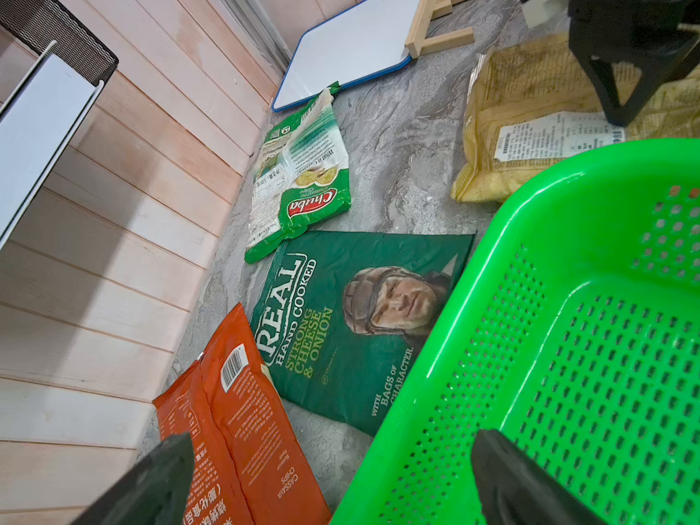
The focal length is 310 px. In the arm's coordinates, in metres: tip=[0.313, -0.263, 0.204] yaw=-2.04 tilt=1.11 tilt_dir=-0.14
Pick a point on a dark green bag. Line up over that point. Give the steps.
Dark green bag: at (354, 297)
Going straight down, the gripper lands at: (458, 453)
Error right in the image ≈ -0.087 m
Error up in the image ≈ 0.136 m
Image right, in the arm's axes = (cos(yaw), sin(yaw)) = (cos(-2.04), sin(-2.04)) = (-0.452, -0.892)
Image up, in the arm's axes = (-sin(yaw), cos(yaw)) = (0.892, -0.452)
Move = error right × image right + error up × image up = -0.087 × (-0.452, -0.892) + 0.136 × (0.892, -0.452) = (0.161, 0.016) m
Goal = tip + move = (0.313, -0.263) + (0.161, 0.016) = (0.474, -0.247) m
Distance to move = √(0.161² + 0.016²) = 0.162 m
Already lined up (within 0.02 m)? 0.162 ≥ 0.02, so no
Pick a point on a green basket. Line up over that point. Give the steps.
Green basket: at (605, 343)
Going straight down, the gripper lands at: (458, 453)
Error right in the image ≈ 0.099 m
Error up in the image ≈ 0.059 m
Image right, in the arm's axes = (cos(yaw), sin(yaw)) = (cos(-2.04), sin(-2.04)) = (-0.452, -0.892)
Image up, in the arm's axes = (-sin(yaw), cos(yaw)) = (0.892, -0.452)
Move = error right × image right + error up × image up = 0.099 × (-0.452, -0.892) + 0.059 × (0.892, -0.452) = (0.008, -0.115) m
Goal = tip + move = (0.313, -0.263) + (0.008, -0.115) = (0.321, -0.378) m
Distance to move = √(0.008² + (-0.115)²) = 0.115 m
Already lined up (within 0.02 m)? 0.115 ≥ 0.02, so no
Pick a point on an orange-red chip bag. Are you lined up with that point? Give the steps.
Orange-red chip bag: at (255, 494)
Going straight down, the gripper lands at: (458, 453)
Error right in the image ≈ -0.206 m
Error up in the image ≈ -0.027 m
Image right, in the arm's axes = (cos(yaw), sin(yaw)) = (cos(-2.04), sin(-2.04)) = (-0.452, -0.892)
Image up, in the arm's axes = (-sin(yaw), cos(yaw)) = (0.892, -0.452)
Move = error right × image right + error up × image up = -0.206 × (-0.452, -0.892) + (-0.027) × (0.892, -0.452) = (0.069, 0.196) m
Goal = tip + move = (0.313, -0.263) + (0.069, 0.196) = (0.382, -0.067) m
Distance to move = √(0.069² + 0.196²) = 0.208 m
Lined up (within 0.02 m)? 0.208 ≥ 0.02, so no
